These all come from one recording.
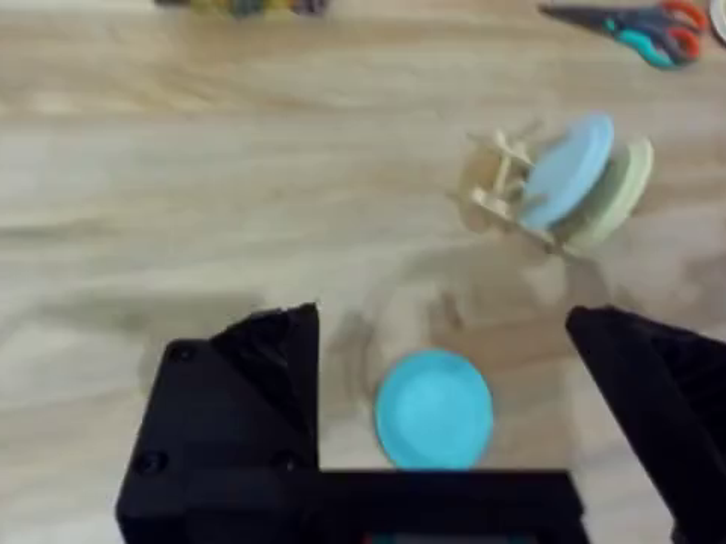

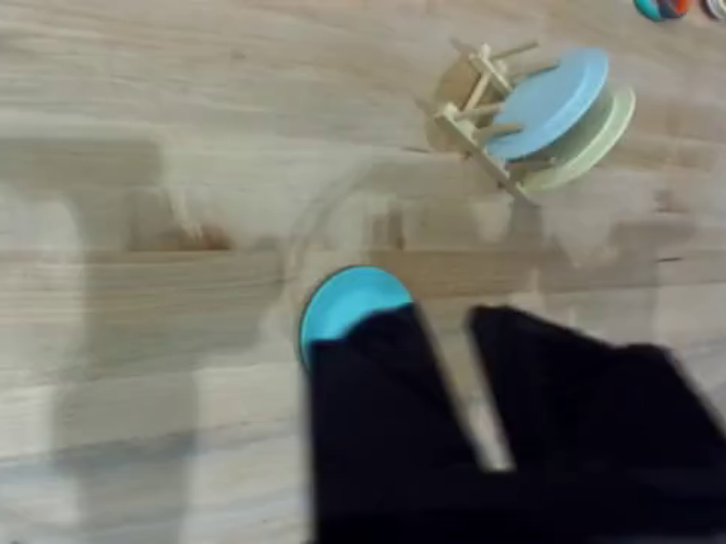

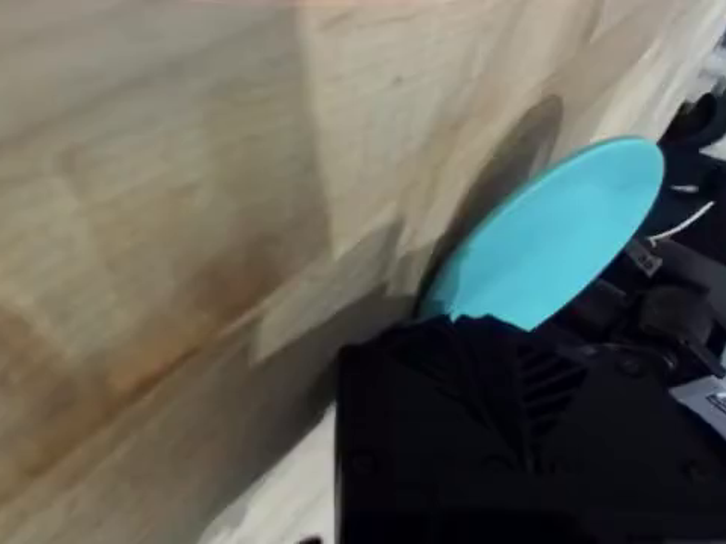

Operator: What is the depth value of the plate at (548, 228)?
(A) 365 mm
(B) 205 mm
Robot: (B)
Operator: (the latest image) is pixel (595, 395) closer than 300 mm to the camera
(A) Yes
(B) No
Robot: (A)
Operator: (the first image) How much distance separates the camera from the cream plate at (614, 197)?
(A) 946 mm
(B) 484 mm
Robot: (B)
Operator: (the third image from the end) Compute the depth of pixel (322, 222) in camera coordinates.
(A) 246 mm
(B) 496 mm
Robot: (B)
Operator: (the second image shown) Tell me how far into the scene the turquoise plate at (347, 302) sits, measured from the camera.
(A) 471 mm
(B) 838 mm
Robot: (A)
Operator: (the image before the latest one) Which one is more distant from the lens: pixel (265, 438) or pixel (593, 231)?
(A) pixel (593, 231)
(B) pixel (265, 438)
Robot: (A)
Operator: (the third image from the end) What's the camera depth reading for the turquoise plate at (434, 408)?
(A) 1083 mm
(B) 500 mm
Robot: (B)
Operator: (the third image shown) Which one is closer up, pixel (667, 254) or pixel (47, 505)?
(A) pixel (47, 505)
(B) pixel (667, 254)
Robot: (A)
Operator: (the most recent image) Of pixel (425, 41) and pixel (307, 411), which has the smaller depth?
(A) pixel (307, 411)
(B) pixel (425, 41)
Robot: (B)
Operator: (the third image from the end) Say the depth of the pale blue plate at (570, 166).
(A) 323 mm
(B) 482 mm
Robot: (B)
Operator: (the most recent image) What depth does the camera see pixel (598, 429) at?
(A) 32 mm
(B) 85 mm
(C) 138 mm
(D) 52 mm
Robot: (C)
